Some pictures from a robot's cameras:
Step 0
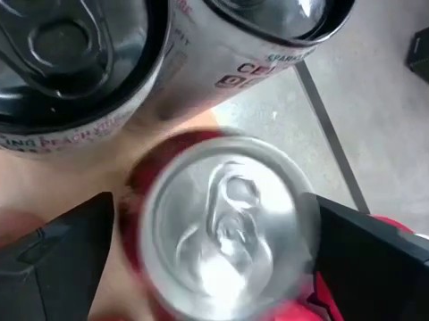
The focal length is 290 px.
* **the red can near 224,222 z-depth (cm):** 8
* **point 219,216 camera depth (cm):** 8
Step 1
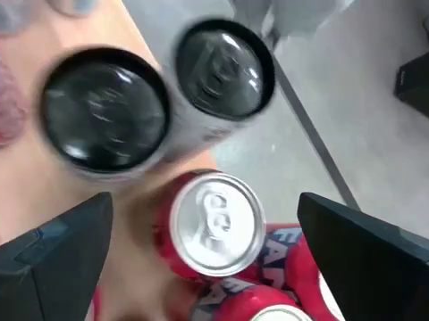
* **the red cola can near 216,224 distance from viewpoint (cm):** 16
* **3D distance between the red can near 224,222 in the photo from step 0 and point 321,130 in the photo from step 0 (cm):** 165
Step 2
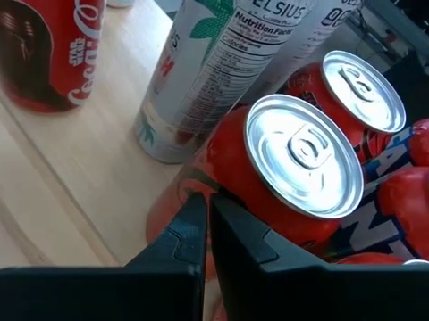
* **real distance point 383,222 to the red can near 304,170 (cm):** 7
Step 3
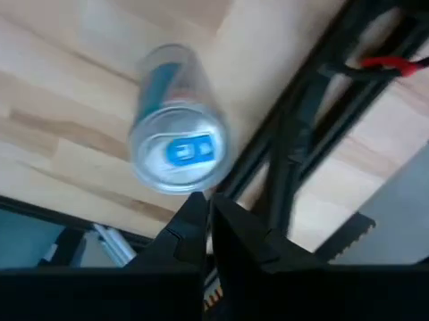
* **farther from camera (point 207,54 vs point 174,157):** point 207,54
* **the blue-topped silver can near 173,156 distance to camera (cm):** 14
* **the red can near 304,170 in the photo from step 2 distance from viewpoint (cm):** 11
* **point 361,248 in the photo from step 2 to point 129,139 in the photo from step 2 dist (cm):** 17
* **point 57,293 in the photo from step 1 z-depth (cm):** 6
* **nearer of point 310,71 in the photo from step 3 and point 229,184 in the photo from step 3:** point 310,71 in the photo from step 3
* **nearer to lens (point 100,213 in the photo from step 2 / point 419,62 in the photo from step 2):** point 100,213 in the photo from step 2
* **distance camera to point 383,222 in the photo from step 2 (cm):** 15
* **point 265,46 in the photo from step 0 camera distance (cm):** 7
